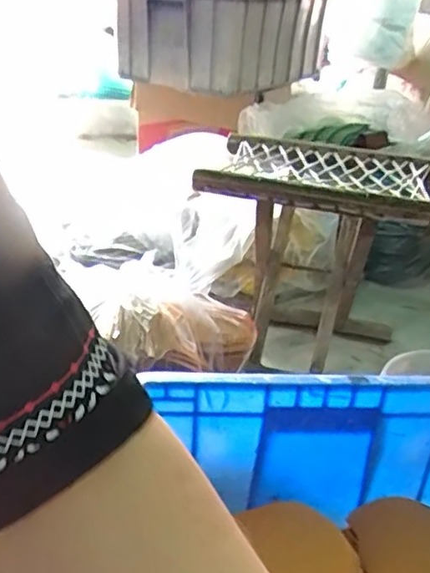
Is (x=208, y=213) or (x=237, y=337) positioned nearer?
(x=237, y=337)

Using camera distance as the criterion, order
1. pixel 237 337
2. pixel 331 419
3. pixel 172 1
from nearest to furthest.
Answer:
pixel 331 419, pixel 237 337, pixel 172 1

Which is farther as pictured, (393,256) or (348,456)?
(393,256)

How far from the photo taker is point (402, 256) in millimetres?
1248

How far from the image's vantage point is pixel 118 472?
0.220m

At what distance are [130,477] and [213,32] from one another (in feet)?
4.448

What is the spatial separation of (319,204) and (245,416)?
332 millimetres

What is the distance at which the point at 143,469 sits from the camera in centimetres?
22.5

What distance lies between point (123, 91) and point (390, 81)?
0.947m

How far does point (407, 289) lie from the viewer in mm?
1221

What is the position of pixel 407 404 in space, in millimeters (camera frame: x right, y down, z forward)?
(174, 108, 550)

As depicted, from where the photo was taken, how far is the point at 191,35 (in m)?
1.427

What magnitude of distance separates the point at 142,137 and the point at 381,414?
4.663ft

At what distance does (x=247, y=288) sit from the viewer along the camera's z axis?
1.096 m

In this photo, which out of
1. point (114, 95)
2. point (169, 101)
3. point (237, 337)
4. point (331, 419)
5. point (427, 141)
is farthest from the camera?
point (114, 95)

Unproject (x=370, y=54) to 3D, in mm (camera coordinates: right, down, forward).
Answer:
(431, -637, 1822)

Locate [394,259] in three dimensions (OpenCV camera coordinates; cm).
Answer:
(36.1, -5.0, 125.8)

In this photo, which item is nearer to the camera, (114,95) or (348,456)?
(348,456)

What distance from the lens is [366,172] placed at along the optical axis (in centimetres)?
89.3

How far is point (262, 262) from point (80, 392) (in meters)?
0.743

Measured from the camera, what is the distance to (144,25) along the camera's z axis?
59.30 inches

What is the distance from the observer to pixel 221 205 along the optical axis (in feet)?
3.720

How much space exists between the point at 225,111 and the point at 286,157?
595mm
